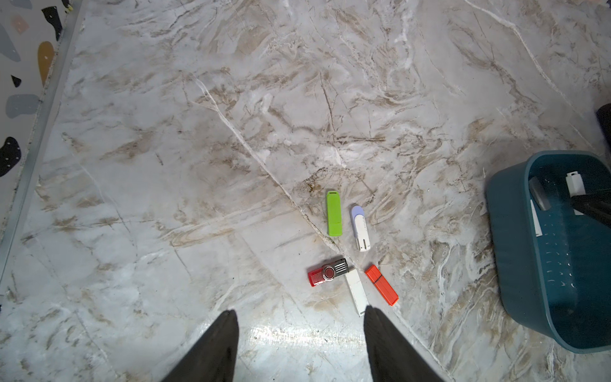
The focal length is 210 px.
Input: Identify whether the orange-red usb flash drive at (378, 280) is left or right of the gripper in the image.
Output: Pretty sure it's right.
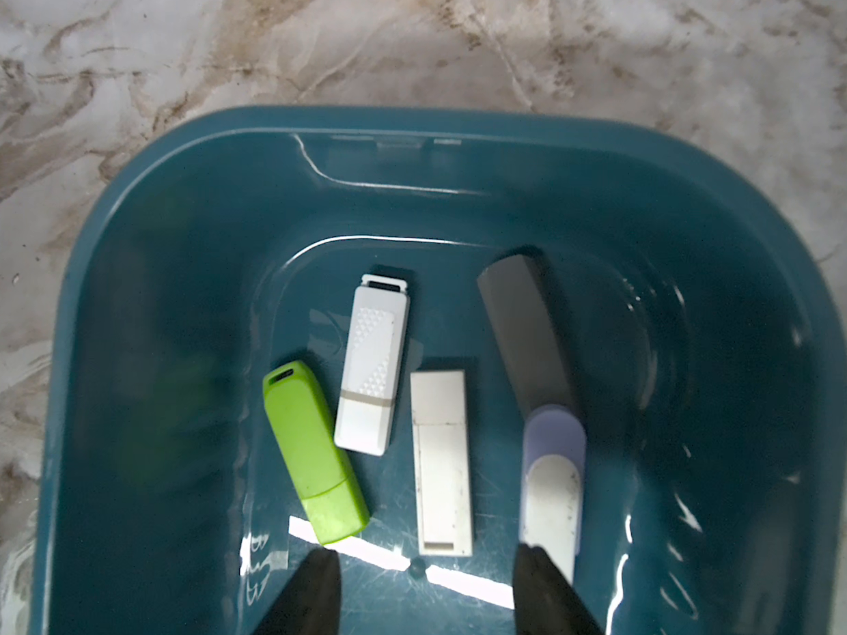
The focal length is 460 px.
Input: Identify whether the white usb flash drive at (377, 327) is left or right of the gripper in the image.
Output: Pretty sure it's left.
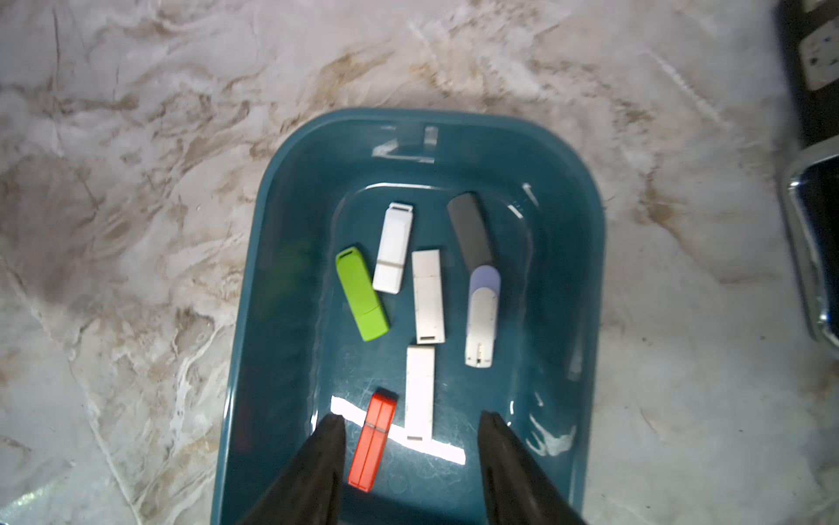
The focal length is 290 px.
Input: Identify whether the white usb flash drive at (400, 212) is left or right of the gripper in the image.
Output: Pretty sure it's left.
